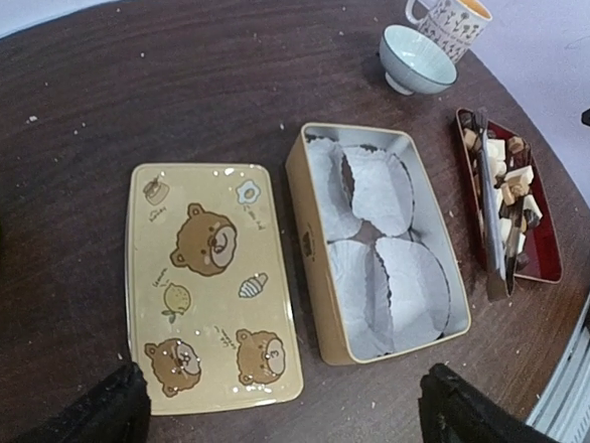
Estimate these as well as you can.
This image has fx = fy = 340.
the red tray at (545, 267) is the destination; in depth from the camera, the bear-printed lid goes farther
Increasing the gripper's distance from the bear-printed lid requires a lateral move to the right.
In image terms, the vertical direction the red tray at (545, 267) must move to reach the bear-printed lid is down.
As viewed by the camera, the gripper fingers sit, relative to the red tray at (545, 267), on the left.
